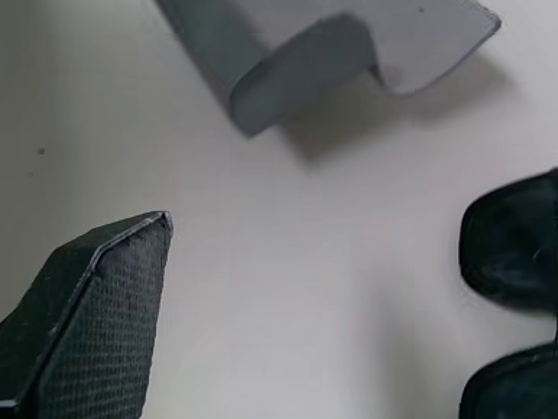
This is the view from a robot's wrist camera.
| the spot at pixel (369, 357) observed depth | 19.4 centimeters |
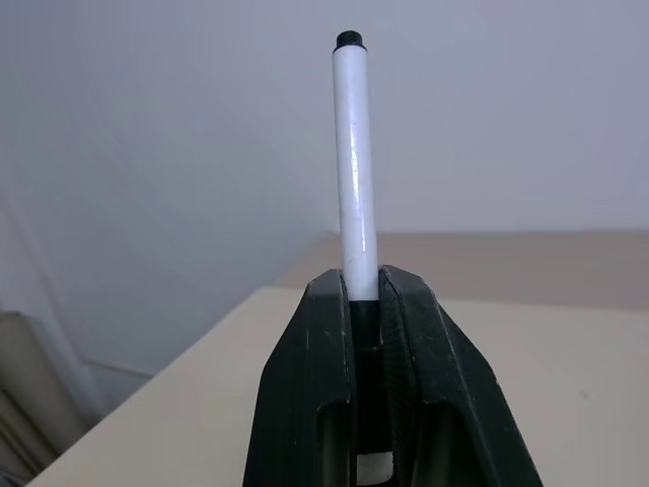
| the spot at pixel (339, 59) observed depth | 10.3 centimeters |
